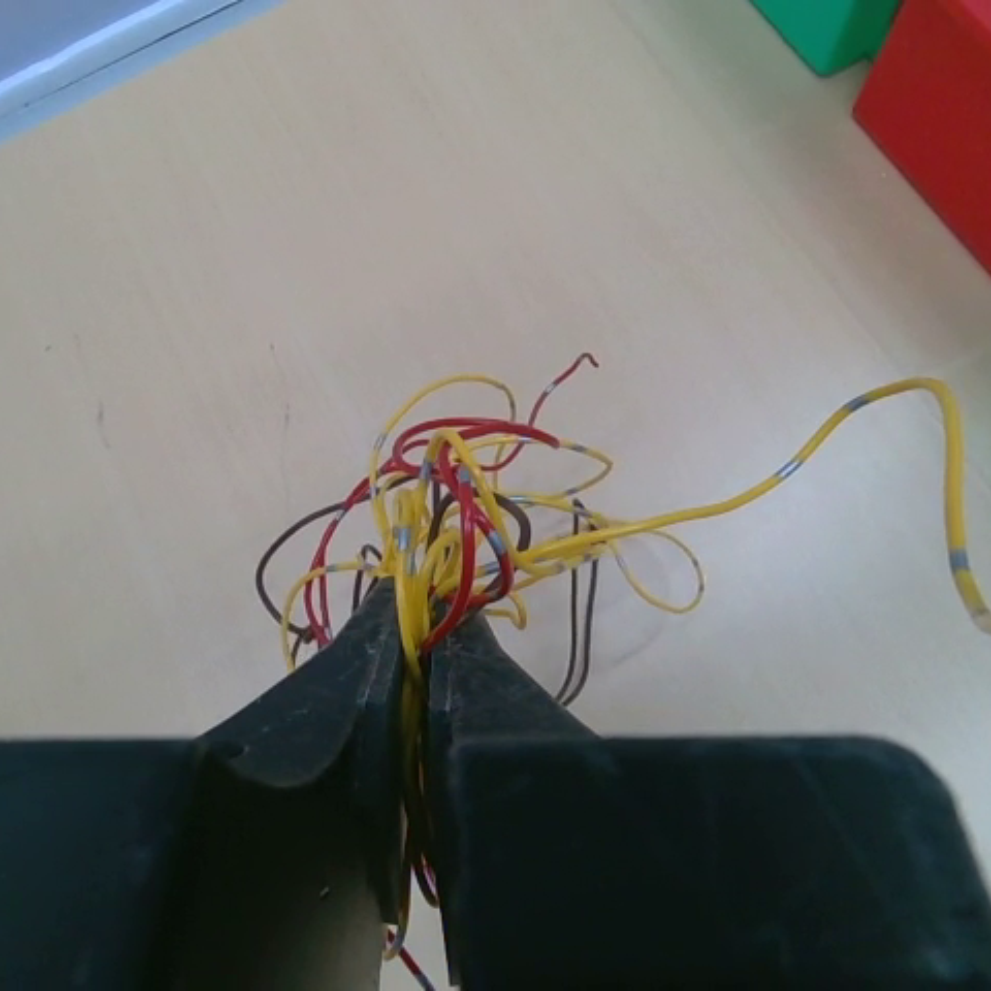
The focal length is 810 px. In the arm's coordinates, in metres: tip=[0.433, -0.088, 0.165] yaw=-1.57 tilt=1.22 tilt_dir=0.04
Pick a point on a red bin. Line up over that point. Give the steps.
Red bin: pixel (985, 98)
Spot straight below the gripper: (426, 595)
Gap right in the image ≈ 0.175 m
Gap up in the image ≈ 0.184 m
Image right, in the arm's axes = (cos(yaw), sin(yaw)) = (cos(-1.57), sin(-1.57)) = (0.001, -1.000)
Image up, in the arm's axes = (-sin(yaw), cos(yaw)) = (1.000, 0.001)
Move = gap right * image right + gap up * image up = 0.175 * (0.001, -1.000) + 0.184 * (1.000, 0.001) = (0.184, -0.175) m
New position = tip + move = (0.433, -0.088) + (0.184, -0.175) = (0.617, -0.263) m
Distance to move = sqrt(0.184^2 + (-0.175)^2) = 0.254 m
Lined up before the move (within 0.02 m)? 0.254 >= 0.02, so no
